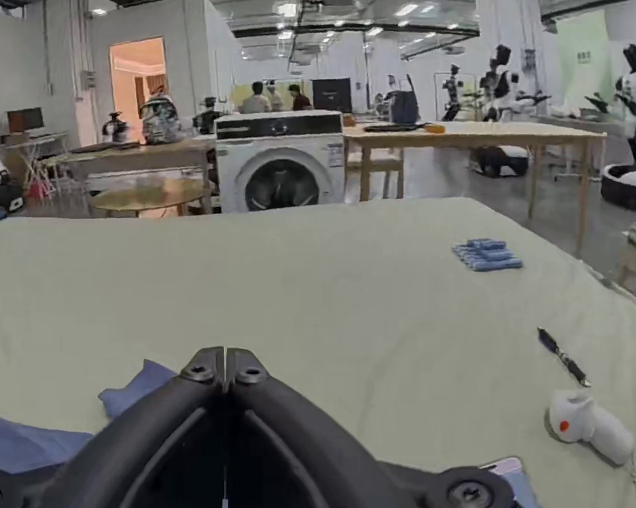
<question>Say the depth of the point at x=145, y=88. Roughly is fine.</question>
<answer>about 230 inches</answer>
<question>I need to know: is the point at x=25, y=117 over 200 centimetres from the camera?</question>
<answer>yes</answer>
